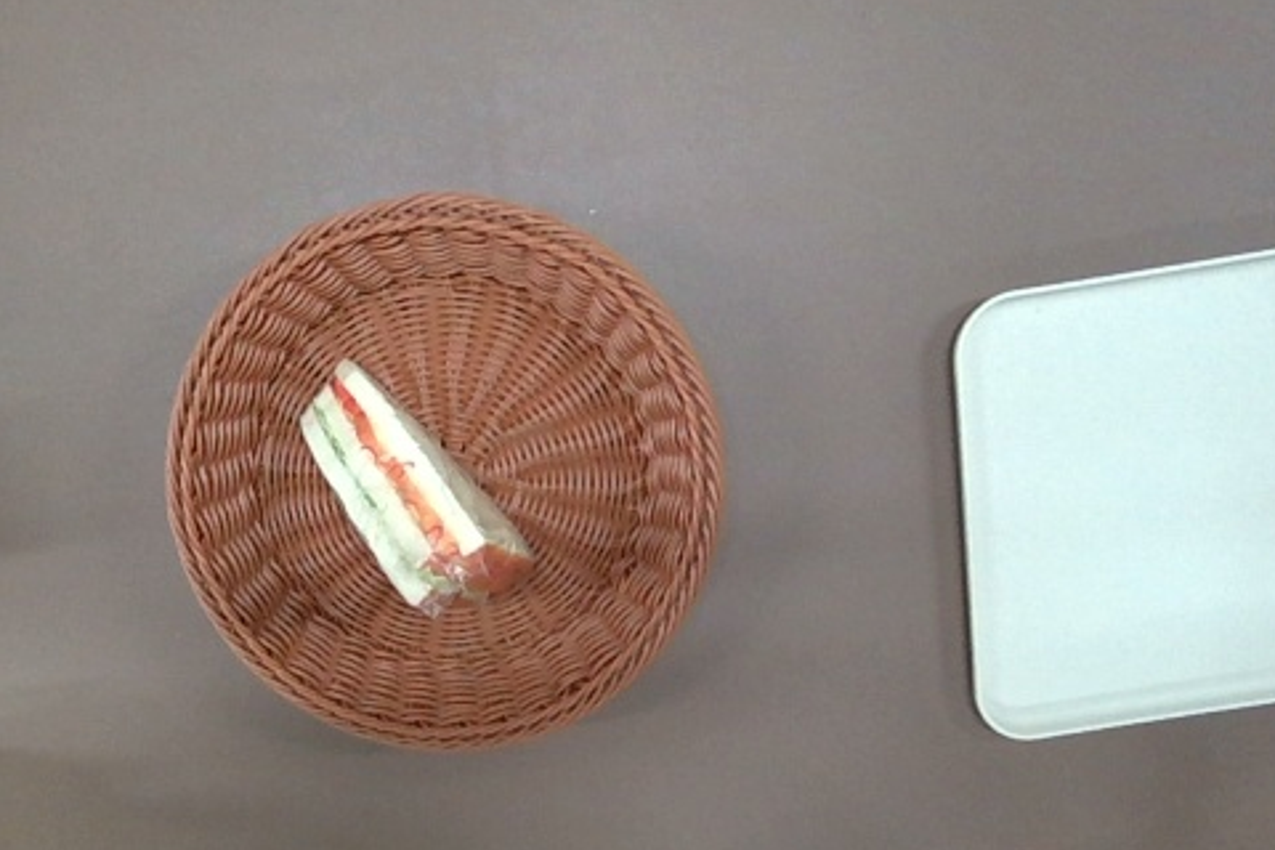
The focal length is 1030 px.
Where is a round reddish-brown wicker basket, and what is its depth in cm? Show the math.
Position in the image: (227, 537)
Endpoints: (249, 276), (641, 669)
Apparent size = √((641 - 249)² + (669 - 276)²) = 555 px
Real size ≈ 28.9 cm
Distance from the camera = focal length · real size / apparent size = 1030 · 28.9 / 555 = 53.6 cm
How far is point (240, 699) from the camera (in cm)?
62.6
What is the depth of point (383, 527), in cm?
49.6
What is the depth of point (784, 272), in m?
0.570
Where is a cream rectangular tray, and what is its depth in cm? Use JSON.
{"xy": [1170, 484], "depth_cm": 59.3}
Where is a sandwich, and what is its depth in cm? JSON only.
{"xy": [413, 490], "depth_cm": 49.6}
